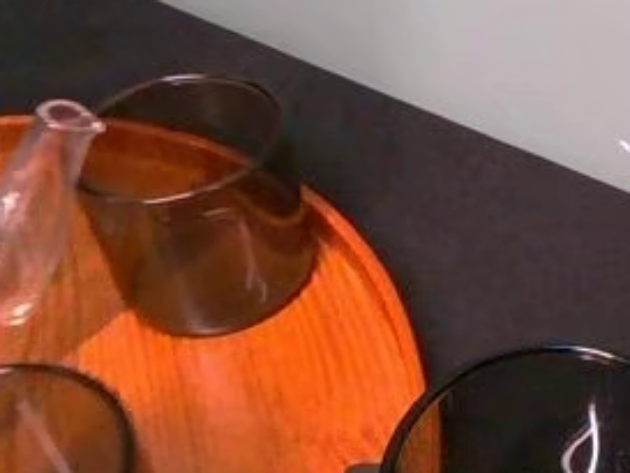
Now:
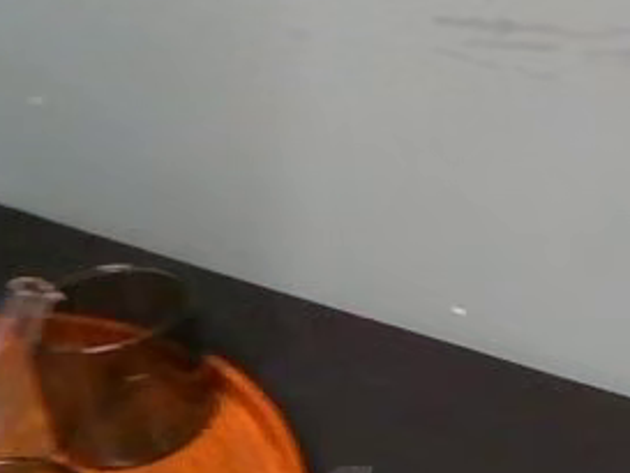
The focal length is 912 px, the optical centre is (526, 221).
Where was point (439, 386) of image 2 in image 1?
[596, 246]
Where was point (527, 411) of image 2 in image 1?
out of view
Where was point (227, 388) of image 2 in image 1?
[330, 238]
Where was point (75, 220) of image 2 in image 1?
out of view
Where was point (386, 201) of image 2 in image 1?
out of view
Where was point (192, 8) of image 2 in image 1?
out of view
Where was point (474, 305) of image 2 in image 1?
out of view
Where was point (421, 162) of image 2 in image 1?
out of view
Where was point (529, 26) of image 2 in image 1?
out of view
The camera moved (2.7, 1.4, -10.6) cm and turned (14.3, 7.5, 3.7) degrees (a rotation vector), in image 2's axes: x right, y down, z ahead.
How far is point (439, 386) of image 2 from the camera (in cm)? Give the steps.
In image 1: (596, 246)
Lens distortion: small
With the camera's turn undone = (596, 246) rotated by (-14.3, -7.5, -3.7) degrees = (485, 479)
Disparity in y = 479 − 386 = 93 px
Pixels from centre = 479 − 221 = 258 px
Depth = (focal length × move down − pixels from centre × move ahead) / disparity = (912 × 1.4 − 258 × (-10.6)) / 93 = (1276.8 − (-2734.8)) / 93 = 4011.6 / 93 = 43.1 cm
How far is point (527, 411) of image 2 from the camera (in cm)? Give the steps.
In image 1: out of view, so can't triangulate
Depth by eye ≈ 41.4 cm
